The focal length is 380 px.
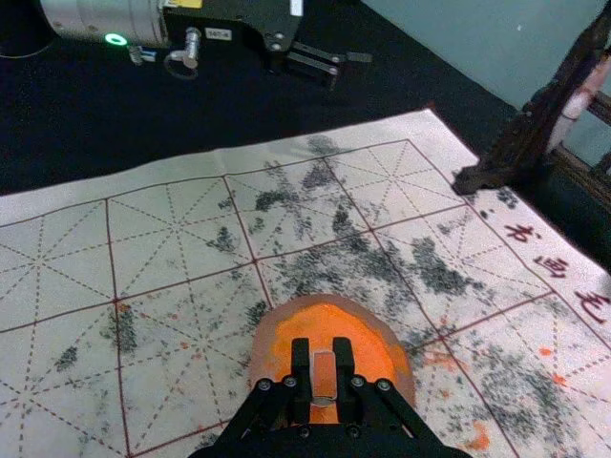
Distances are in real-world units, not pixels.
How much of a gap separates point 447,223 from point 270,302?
16.4 cm

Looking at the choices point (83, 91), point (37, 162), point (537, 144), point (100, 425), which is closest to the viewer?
point (100, 425)

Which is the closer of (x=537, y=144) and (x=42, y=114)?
(x=537, y=144)

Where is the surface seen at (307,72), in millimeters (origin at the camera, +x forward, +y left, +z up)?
(263, -3, 110)

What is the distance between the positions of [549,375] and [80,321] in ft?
0.988

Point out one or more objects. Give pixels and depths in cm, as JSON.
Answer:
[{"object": "block", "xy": [324, 373], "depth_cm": 14.2}]

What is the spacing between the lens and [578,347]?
0.245 meters

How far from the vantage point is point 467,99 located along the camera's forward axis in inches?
17.71

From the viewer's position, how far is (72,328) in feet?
0.787

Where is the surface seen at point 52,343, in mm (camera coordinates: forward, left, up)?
(233, 157, -72)

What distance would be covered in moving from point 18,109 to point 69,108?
49 mm

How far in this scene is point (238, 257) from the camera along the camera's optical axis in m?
0.283

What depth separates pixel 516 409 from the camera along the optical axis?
21.9 cm

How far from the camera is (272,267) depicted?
27.7cm

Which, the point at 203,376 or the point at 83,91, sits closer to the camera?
the point at 203,376

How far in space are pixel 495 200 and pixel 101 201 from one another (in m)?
0.341

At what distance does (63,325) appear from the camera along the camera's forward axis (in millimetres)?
241

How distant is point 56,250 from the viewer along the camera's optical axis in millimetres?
278
